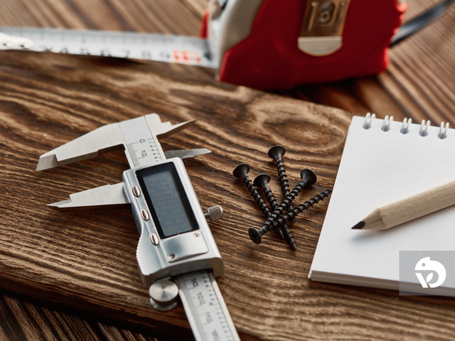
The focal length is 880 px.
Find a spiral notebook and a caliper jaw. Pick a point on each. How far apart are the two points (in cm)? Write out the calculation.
Spiral notebook: pixel (395, 179), depth ≈ 38.4 cm
Caliper jaw: pixel (102, 143), depth ≈ 39.8 cm
Difference across the image ≈ 13.2 cm
Depth difference = 39.8 - 38.4 = 1.4 cm
Total distance = √(difference across the image² + depth difference²) = √(13.2² + 1.4²) = 13.3 cm
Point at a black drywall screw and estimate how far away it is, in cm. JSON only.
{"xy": [283, 207], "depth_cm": 37.4}
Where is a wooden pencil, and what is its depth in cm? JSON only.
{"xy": [443, 196], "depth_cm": 36.7}
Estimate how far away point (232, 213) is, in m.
0.380
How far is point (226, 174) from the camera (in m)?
0.396
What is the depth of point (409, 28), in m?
0.492
